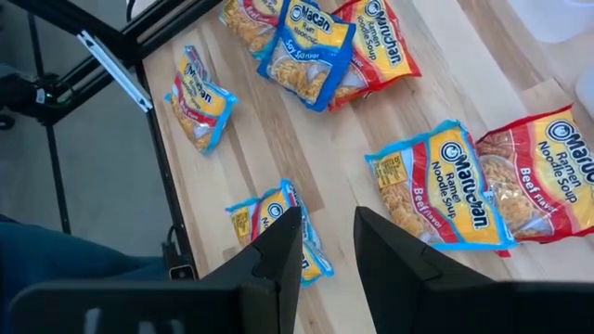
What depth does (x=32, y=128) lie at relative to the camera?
212.8 centimetres

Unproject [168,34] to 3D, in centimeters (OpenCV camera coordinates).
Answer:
(-25.0, -25.1, 55.8)

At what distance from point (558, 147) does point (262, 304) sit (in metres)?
0.368

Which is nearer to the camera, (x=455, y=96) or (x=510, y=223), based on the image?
(x=510, y=223)

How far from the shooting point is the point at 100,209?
174.3cm

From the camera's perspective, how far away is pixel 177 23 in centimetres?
54.7

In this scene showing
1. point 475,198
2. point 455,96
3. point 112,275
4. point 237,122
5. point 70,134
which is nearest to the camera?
point 475,198

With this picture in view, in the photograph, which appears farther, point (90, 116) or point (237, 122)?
point (90, 116)

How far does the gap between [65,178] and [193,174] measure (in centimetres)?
194.7

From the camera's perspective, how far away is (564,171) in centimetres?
29.3

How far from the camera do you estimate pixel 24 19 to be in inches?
94.60

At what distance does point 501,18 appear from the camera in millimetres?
359

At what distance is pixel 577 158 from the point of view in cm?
29.2

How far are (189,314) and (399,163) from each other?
13.05 inches

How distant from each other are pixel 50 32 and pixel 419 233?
3.010 m

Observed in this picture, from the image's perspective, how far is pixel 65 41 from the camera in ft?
7.095

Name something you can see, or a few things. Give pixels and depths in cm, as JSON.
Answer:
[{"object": "beef packet", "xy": [436, 189], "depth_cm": 31.8}]

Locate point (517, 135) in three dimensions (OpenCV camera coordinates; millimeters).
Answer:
(229, -34, 314)
